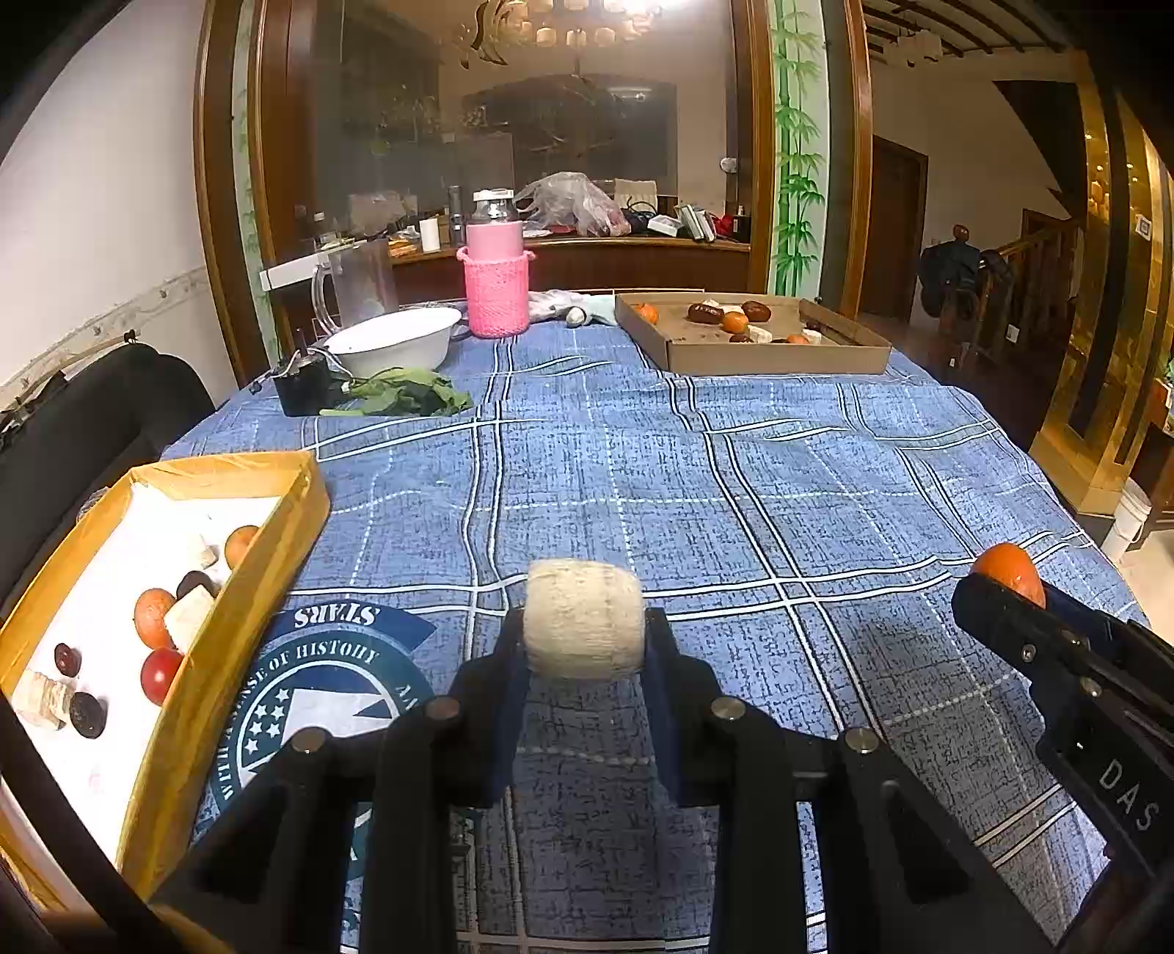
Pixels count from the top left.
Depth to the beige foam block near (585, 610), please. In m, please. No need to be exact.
Looks like 0.11 m.
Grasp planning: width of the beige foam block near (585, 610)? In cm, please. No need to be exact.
Close to 3 cm.
